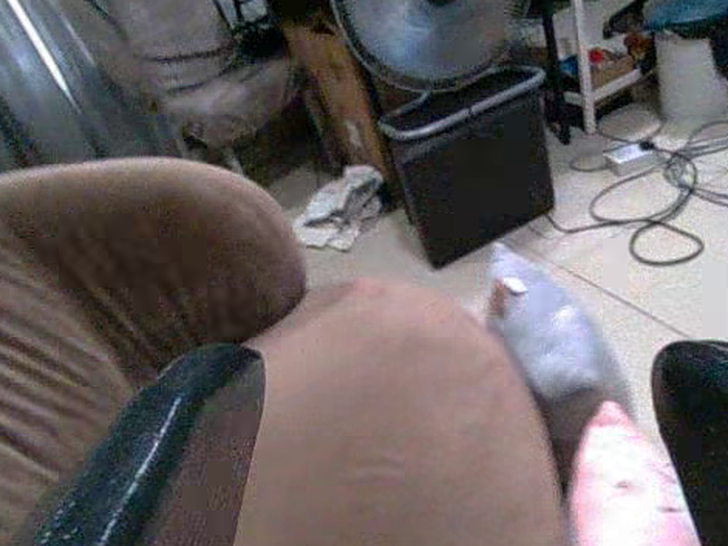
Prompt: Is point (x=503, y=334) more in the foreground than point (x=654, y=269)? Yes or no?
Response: Yes

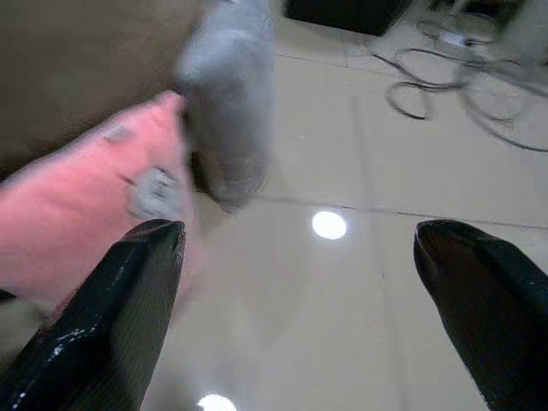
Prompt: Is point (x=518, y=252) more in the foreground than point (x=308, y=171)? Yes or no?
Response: Yes

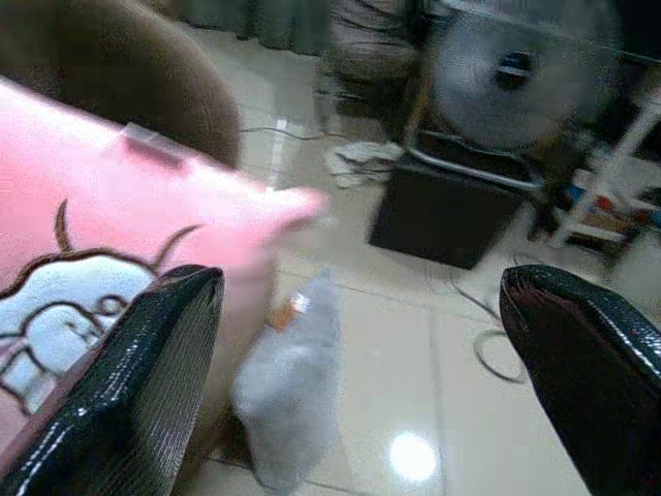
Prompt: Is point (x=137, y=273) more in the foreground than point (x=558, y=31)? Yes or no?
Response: Yes

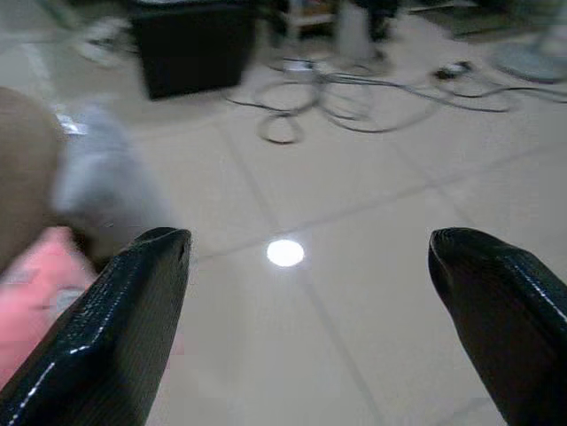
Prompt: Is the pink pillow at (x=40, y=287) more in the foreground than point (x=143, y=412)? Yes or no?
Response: No

